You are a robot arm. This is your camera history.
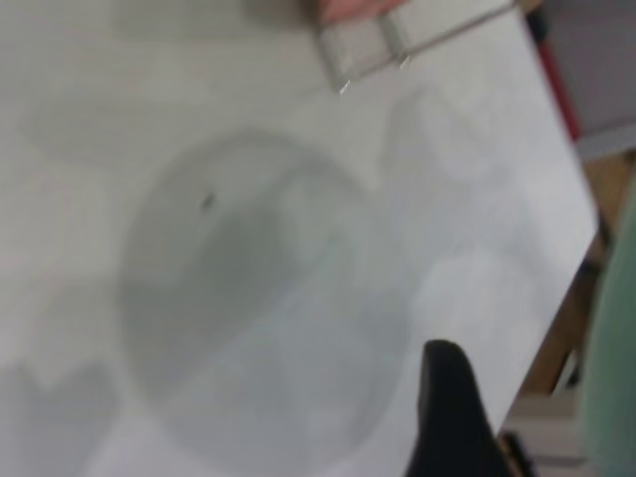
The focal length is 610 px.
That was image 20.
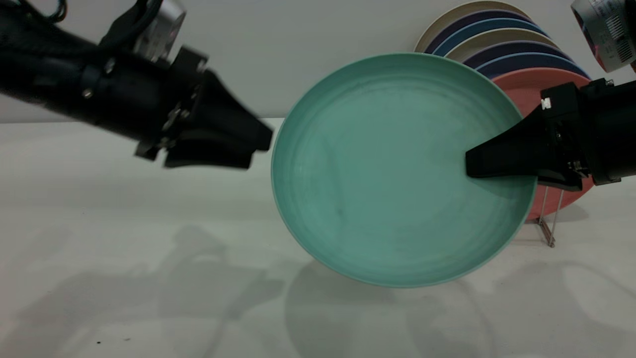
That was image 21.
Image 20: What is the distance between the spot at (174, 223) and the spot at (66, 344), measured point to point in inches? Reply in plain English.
The 3D distance between the spot at (174, 223) and the spot at (66, 344) comes to 2.9 inches.
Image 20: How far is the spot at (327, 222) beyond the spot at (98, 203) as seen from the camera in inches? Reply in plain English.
The difference in camera distance, the spot at (327, 222) minus the spot at (98, 203), is 4.3 inches.
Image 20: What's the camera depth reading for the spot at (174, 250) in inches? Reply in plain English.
Looking through the camera, the spot at (174, 250) is about 11.1 inches away.
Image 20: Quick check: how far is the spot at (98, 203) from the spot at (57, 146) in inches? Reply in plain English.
From the spot at (98, 203) to the spot at (57, 146) it is 1.1 inches.
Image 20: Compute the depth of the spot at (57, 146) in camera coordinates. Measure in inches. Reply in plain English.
In camera coordinates, the spot at (57, 146) has a depth of 9.8 inches.
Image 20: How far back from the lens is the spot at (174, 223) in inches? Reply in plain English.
The depth of the spot at (174, 223) is 11.2 inches.
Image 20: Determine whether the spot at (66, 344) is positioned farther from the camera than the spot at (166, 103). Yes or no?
no
